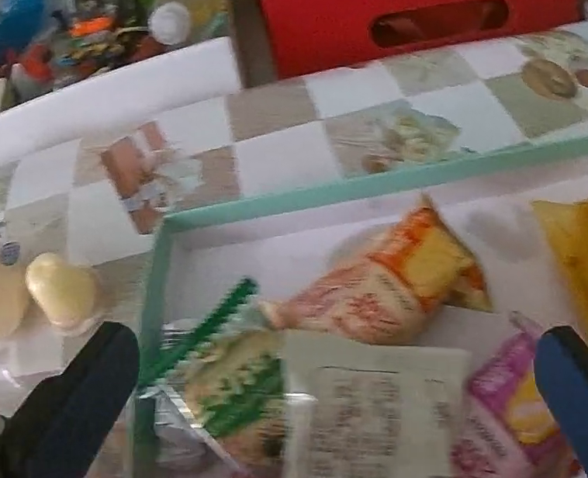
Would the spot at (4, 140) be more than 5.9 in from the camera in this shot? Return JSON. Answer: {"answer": true}
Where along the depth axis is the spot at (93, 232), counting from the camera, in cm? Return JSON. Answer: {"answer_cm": 29.2}
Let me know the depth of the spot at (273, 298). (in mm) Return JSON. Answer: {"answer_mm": 242}
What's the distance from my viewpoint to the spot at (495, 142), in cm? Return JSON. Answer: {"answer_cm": 28.1}
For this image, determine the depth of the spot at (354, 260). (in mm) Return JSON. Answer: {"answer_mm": 201}
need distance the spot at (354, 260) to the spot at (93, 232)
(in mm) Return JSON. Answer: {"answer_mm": 181}
